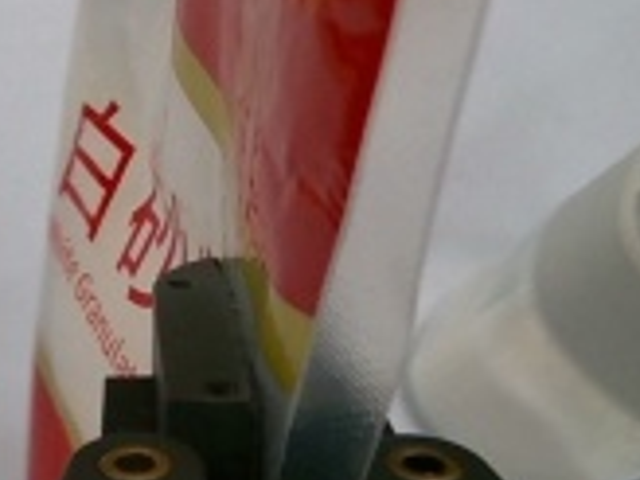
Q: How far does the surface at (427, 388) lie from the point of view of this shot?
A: 28.7 cm
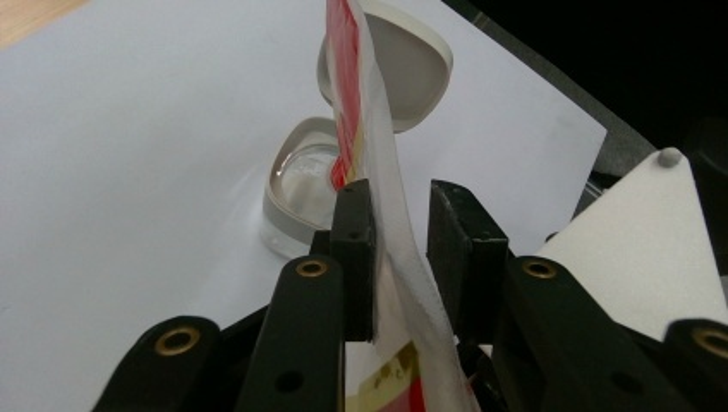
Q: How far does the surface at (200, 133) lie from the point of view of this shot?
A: 32.3 cm
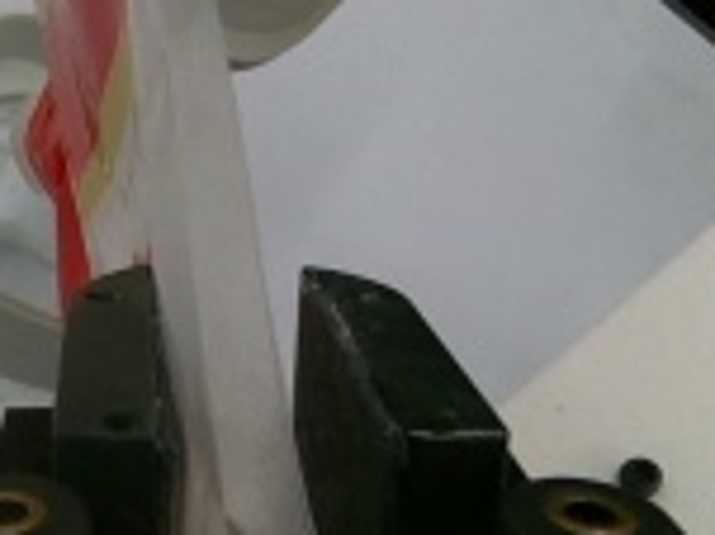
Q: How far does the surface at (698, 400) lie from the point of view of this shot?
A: 14.0 cm
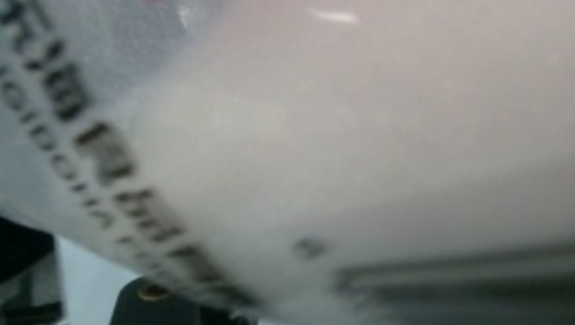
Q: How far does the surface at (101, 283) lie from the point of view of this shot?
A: 22.8 cm
